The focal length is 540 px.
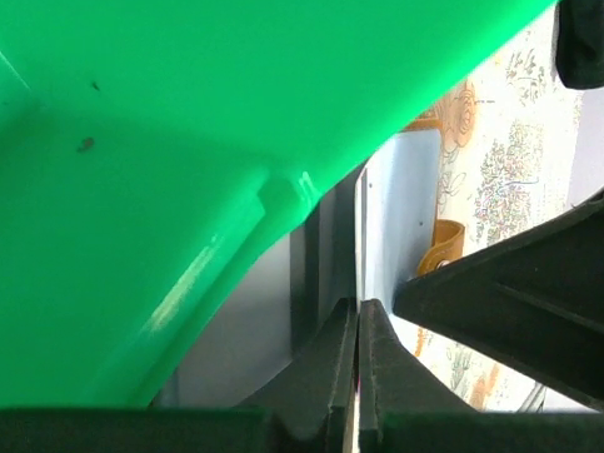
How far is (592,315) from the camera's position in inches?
6.30

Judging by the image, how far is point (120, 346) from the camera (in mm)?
70

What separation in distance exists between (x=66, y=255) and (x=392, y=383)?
51mm

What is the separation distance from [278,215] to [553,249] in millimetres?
123

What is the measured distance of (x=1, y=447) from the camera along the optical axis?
1.33 inches

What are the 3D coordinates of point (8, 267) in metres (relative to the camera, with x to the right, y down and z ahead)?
(-0.038, 0.005, 0.074)

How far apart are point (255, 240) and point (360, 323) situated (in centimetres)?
5.1

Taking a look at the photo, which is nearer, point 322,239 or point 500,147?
point 322,239

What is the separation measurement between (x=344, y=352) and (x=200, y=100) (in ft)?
0.177

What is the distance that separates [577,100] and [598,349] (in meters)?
0.388

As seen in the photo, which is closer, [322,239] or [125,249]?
[125,249]

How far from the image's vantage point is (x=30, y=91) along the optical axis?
3.31 inches

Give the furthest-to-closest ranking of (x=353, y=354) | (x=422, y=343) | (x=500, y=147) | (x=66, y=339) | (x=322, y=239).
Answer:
(x=500, y=147) > (x=422, y=343) > (x=322, y=239) > (x=353, y=354) > (x=66, y=339)

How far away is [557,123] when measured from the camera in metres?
0.415

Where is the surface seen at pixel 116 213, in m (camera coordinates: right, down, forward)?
(-0.025, -0.002, 0.078)

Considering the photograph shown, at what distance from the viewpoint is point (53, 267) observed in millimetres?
74

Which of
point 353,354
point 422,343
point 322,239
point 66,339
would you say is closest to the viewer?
point 66,339

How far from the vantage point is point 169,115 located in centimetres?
7.8

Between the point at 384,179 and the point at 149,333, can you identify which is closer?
the point at 149,333

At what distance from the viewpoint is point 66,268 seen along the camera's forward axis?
0.075 m

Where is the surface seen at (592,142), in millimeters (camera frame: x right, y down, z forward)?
(304, -89, 531)

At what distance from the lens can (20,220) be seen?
0.078m

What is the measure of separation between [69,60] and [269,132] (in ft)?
0.094
